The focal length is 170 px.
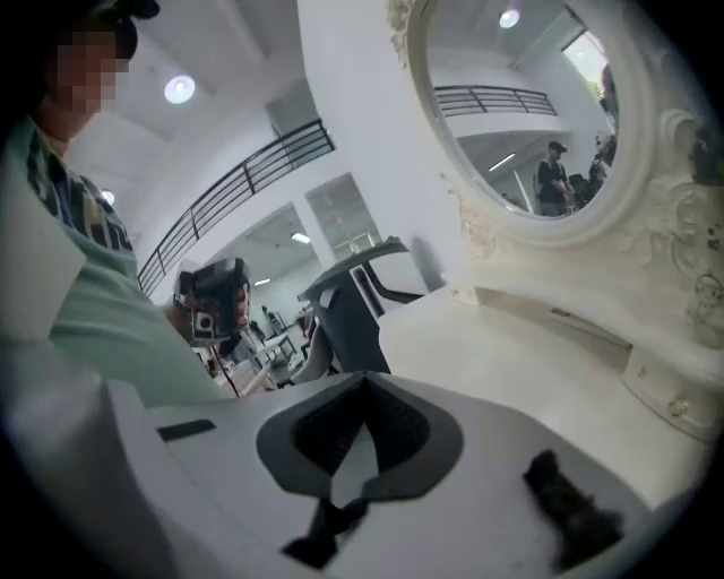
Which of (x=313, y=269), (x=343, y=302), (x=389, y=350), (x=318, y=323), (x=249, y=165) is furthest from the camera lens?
(x=313, y=269)

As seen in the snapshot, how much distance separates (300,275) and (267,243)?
1.62 m

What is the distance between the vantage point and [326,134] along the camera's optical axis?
2.36m

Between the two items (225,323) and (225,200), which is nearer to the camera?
(225,323)

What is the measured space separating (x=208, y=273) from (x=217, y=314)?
0.07 m

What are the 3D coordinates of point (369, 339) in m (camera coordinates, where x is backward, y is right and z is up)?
(-0.944, 0.027, -0.286)

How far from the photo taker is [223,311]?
0.713 feet

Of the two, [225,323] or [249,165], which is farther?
[249,165]

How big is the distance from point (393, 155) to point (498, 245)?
2.333 feet

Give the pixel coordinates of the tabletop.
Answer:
(510, 351)

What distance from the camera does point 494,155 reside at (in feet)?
0.95

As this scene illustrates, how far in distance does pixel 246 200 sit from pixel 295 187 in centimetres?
96.7

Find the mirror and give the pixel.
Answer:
[532, 123]

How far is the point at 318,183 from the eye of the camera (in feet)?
7.78

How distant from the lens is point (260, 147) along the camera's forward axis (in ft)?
8.05

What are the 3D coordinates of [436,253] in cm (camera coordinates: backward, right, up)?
(-89.3, 39.5, 19.7)

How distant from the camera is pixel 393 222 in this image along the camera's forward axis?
1.45 metres

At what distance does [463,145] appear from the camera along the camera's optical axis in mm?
360

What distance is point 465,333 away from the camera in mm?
400
